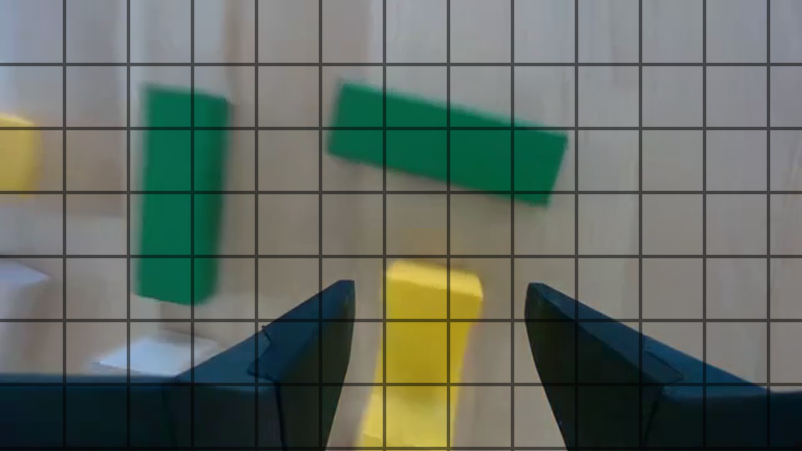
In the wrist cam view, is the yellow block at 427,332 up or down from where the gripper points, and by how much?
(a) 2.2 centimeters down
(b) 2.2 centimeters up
a

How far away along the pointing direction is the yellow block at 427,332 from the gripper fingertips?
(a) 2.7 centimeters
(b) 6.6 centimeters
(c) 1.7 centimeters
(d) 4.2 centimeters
c

